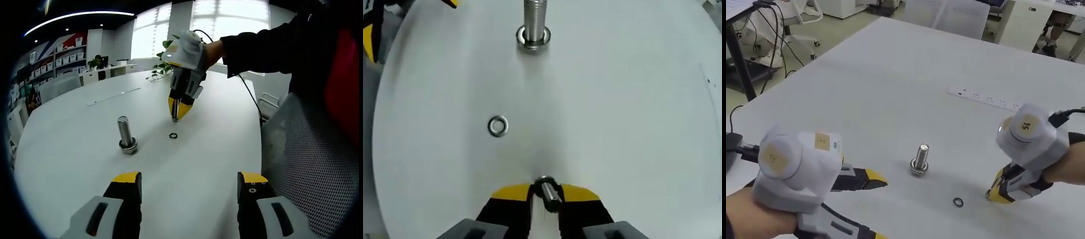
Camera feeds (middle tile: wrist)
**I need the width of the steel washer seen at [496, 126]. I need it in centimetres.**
2.0 centimetres.

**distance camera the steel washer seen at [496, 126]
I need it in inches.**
5.7 inches.

